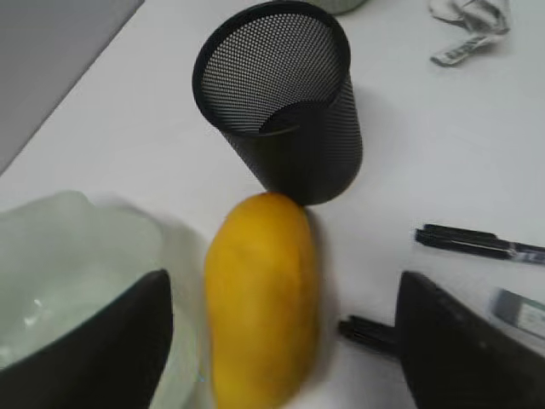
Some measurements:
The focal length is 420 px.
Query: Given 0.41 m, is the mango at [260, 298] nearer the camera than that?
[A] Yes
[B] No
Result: A
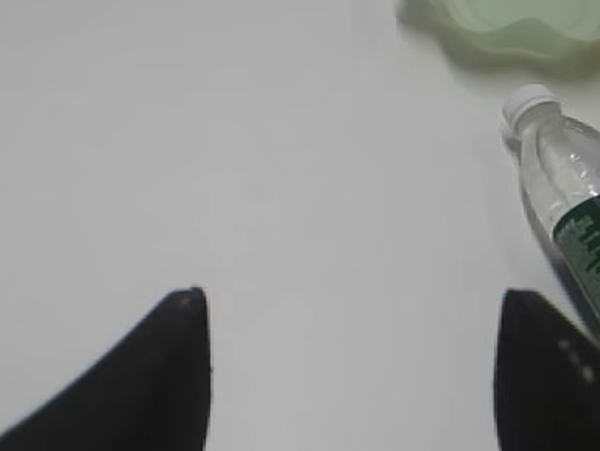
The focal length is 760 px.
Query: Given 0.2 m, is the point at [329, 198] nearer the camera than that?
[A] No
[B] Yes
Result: A
